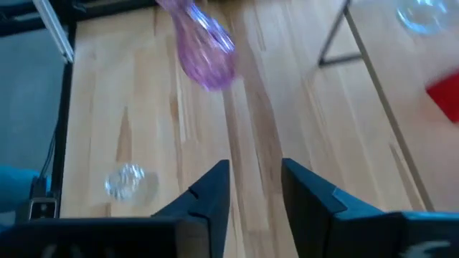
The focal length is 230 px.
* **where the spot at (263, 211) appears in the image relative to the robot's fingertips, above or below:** below
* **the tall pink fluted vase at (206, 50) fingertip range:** 146 mm
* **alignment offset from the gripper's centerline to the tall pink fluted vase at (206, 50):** left 37 mm; up 48 mm
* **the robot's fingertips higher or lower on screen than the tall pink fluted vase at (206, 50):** lower
